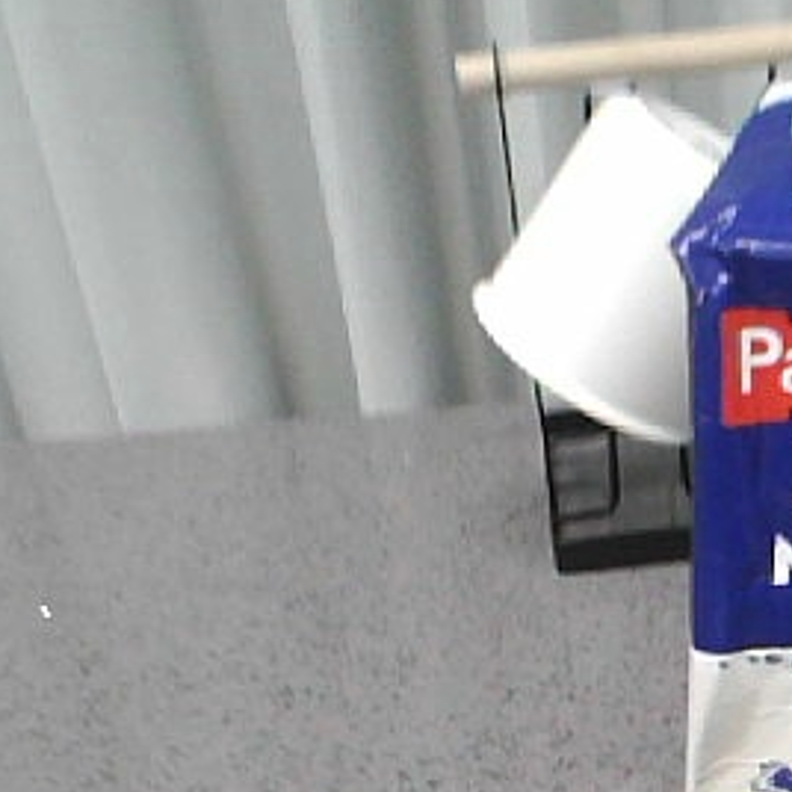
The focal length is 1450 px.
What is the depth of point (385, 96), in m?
0.633
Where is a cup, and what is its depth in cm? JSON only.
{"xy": [583, 299], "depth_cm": 45.9}
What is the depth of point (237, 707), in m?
0.478
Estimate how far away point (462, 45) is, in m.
0.637
